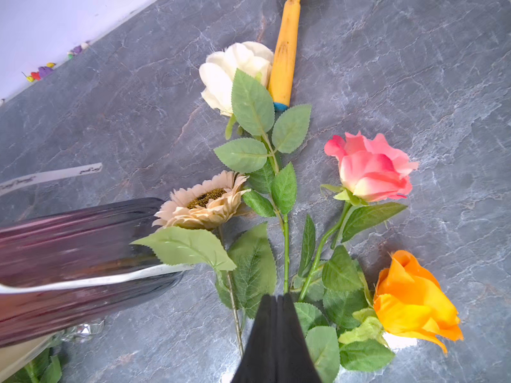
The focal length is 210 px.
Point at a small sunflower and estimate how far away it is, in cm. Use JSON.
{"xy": [195, 214], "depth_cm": 18.7}
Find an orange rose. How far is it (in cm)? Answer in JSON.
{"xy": [415, 310], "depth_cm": 16.3}
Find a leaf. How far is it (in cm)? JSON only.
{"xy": [291, 125], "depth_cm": 20.8}
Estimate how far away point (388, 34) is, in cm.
22.5
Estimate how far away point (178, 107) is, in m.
0.28
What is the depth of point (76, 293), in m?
0.15
